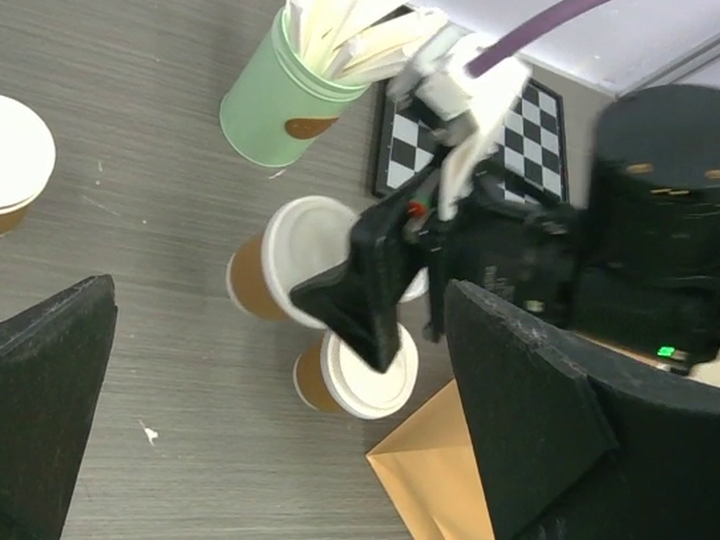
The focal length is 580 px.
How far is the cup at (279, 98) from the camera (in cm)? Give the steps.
Real size ≈ 9.6 cm
Edges: (245, 67), (319, 134)
Size in pixels = √((319 − 245)² + (134 − 67)²) = 100 px
Distance from the camera = focal length × real size ÷ size in pixels = 580 × 9.6 ÷ 100 = 55.7 cm
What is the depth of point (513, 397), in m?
0.11
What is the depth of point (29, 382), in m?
0.10
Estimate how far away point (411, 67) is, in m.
0.24
